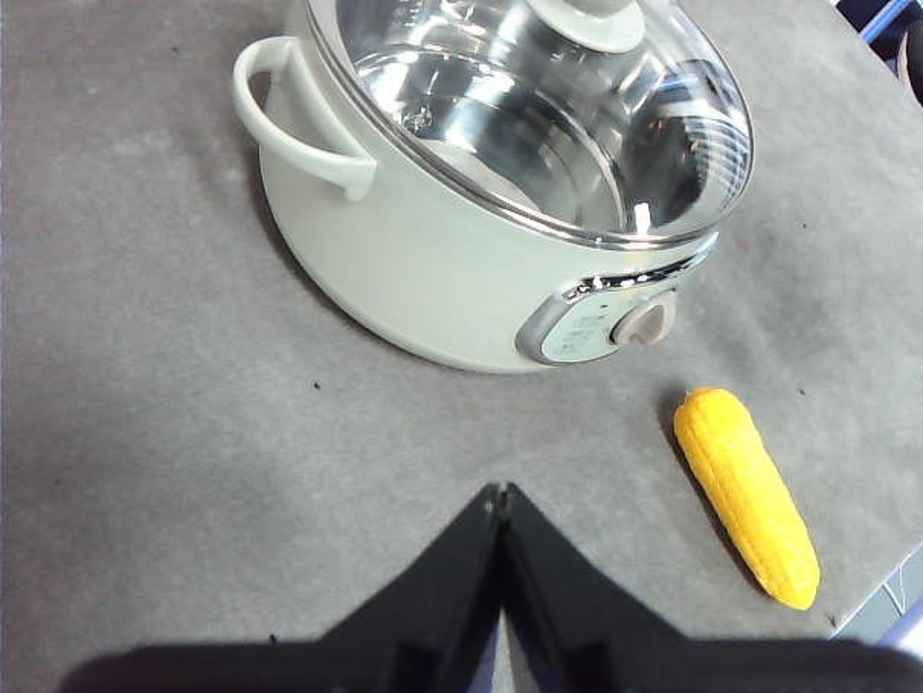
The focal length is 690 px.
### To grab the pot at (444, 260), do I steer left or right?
left

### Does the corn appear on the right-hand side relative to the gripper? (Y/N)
Y

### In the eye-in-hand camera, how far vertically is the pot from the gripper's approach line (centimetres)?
1.0 up

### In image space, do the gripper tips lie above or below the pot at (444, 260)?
below

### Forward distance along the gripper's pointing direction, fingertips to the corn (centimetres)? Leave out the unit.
23.3

